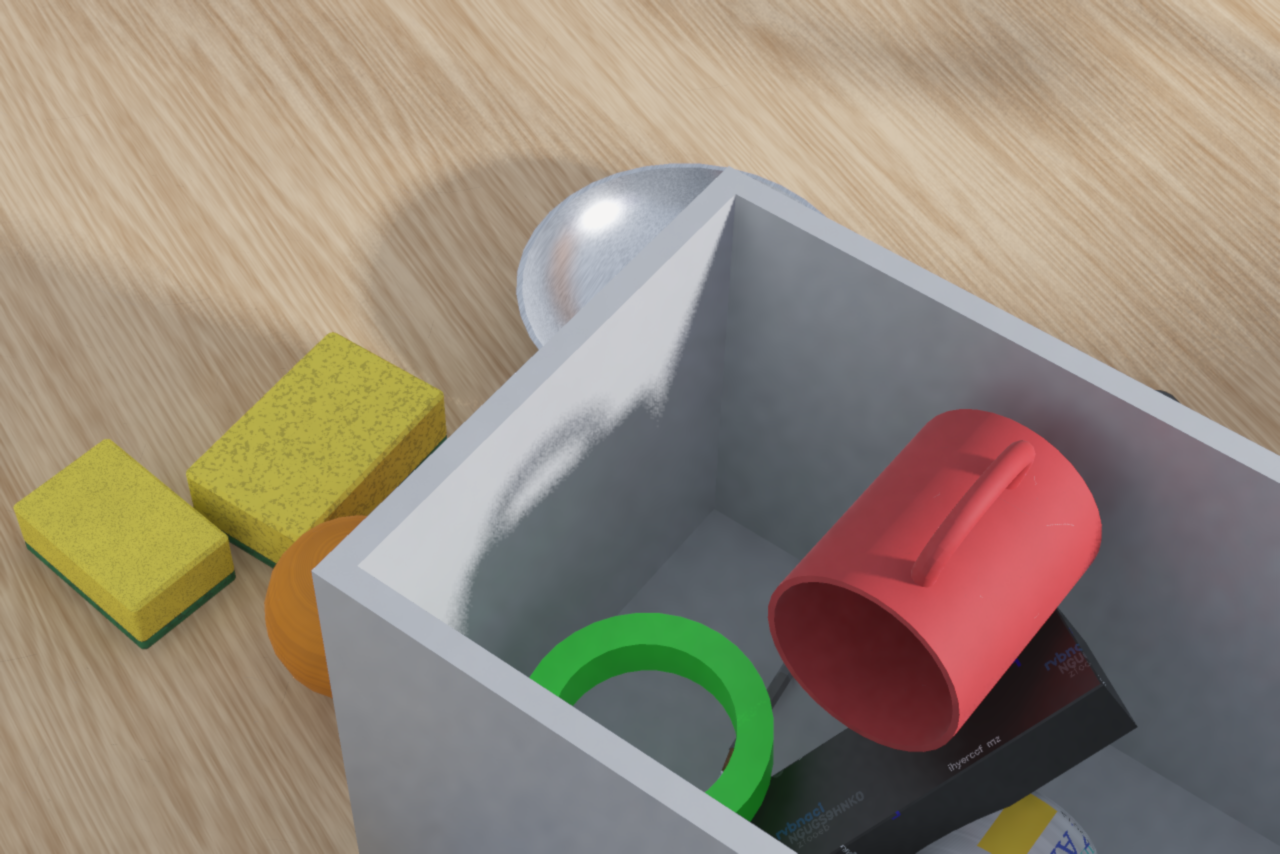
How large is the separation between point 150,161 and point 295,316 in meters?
0.146

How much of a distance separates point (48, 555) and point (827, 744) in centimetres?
38.9

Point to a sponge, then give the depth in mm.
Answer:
(126,543), 1047 mm

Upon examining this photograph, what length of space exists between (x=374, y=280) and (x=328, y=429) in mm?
139

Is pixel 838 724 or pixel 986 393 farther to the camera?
pixel 838 724

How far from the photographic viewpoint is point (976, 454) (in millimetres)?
865

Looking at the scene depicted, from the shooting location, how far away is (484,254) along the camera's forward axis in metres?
1.212

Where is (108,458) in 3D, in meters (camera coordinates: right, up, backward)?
(-0.253, -0.015, -1.078)

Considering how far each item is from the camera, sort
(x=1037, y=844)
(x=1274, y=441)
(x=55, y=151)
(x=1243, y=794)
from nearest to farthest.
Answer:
(x=1037, y=844) < (x=1243, y=794) < (x=1274, y=441) < (x=55, y=151)

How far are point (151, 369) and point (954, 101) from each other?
47.7cm

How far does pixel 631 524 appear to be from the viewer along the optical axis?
3.351ft

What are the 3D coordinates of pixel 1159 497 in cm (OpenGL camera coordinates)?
(20.5, -2.8, -89.2)

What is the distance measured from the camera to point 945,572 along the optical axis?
32.65 inches

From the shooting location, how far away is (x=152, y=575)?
1036 mm

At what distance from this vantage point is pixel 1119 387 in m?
0.873

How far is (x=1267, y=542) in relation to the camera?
87.0 cm

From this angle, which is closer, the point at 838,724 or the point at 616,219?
the point at 838,724

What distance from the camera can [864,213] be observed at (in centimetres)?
123.6
